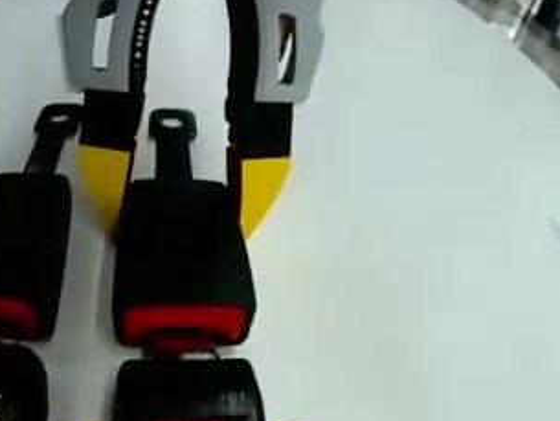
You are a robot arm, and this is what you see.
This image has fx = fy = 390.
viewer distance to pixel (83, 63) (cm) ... 12.2
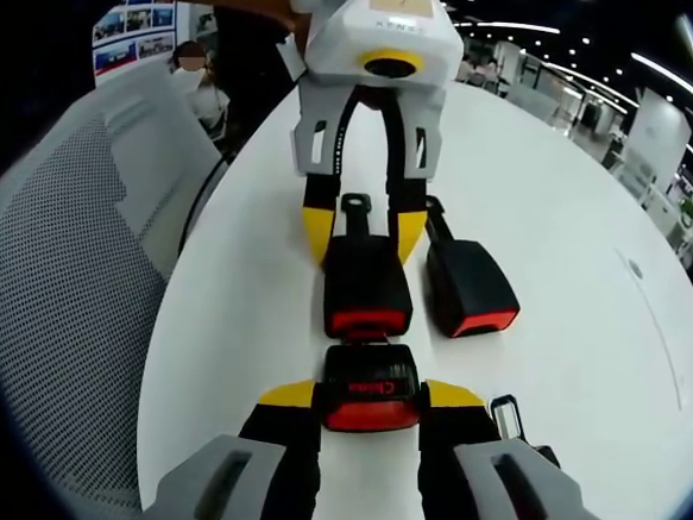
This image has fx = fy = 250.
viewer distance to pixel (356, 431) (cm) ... 11.1
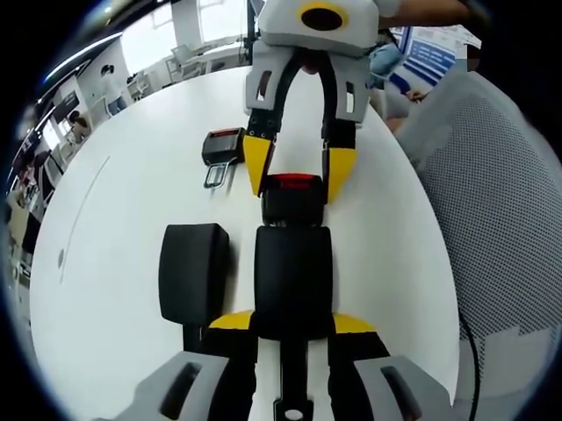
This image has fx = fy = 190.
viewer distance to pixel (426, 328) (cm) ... 11.6
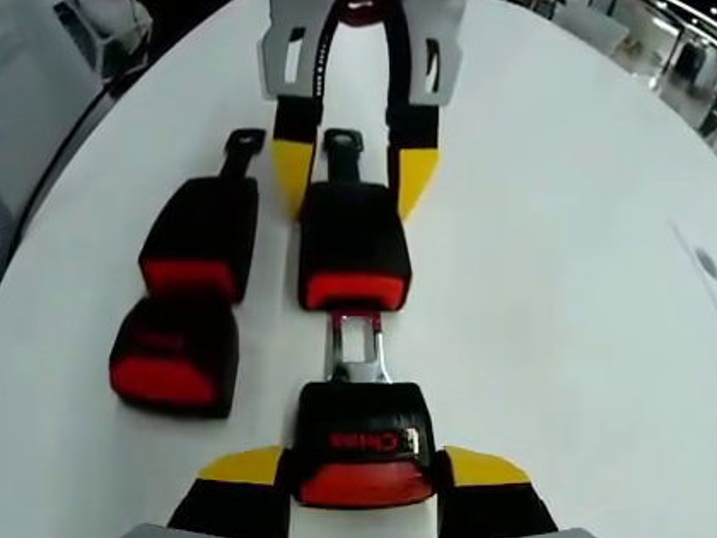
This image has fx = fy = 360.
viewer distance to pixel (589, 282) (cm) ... 21.2
